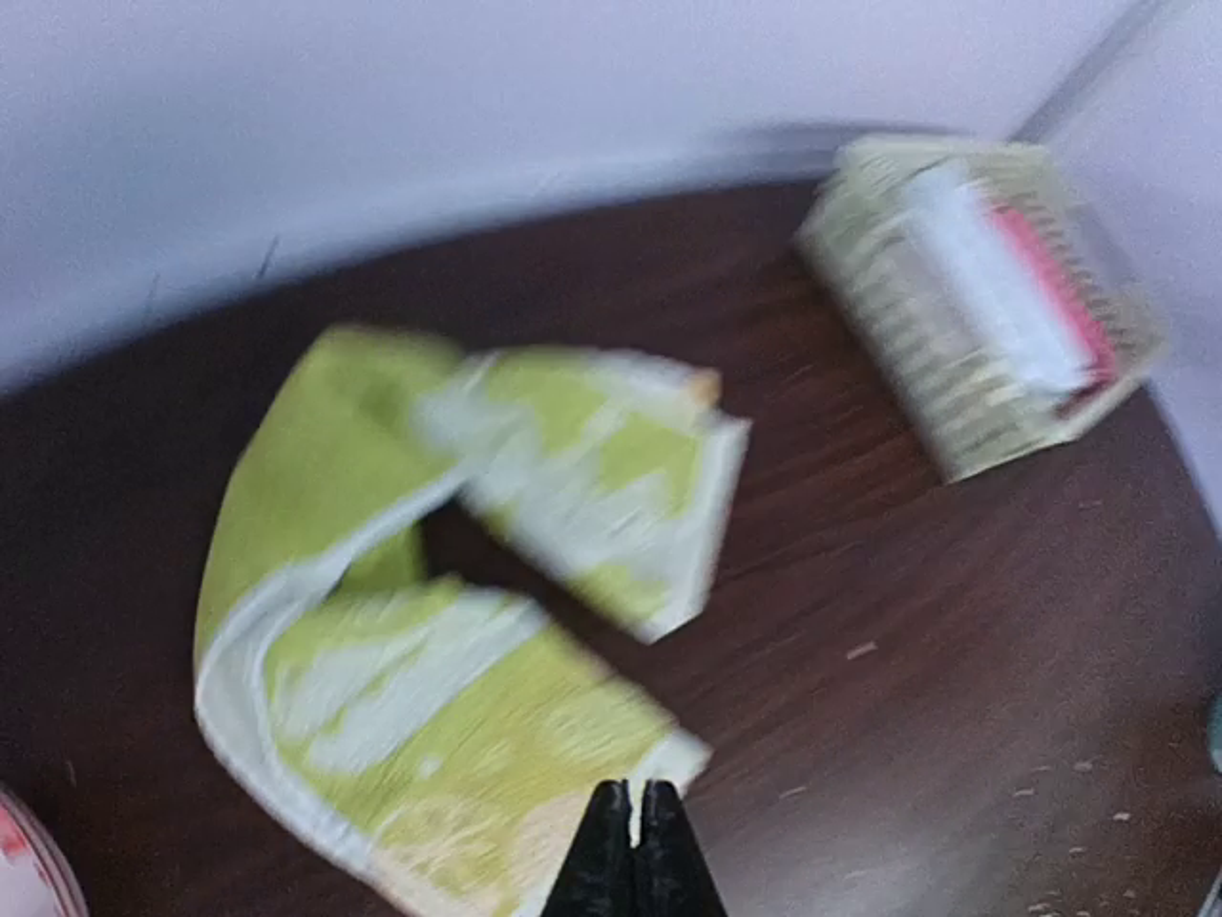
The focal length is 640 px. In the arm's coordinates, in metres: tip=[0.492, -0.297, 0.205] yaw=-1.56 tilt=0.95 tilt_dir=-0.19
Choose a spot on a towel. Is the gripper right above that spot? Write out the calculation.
Towel: pixel (417, 725)
Going straight down, the gripper lands at: (523, 801)
Offset right in the picture: about -0.044 m
Offset up in the picture: about 0.026 m
Picture right, in the arm's axes = (cos(yaw), sin(yaw)) = (cos(-1.56), sin(-1.56)) = (0.011, -1.000)
Picture up, in the arm's axes = (-sin(yaw), cos(yaw)) = (1.000, 0.011)
Move = offset right * picture right + offset up * picture up = -0.044 * (0.011, -1.000) + 0.026 * (1.000, 0.011) = (0.026, 0.044) m
New position = tip + move = (0.492, -0.297) + (0.026, 0.044) = (0.518, -0.253) m
Distance to move = sqrt(0.026^2 + 0.044^2) = 0.051 m
Lined up (within 0.02 m)? 0.051 >= 0.02, so no
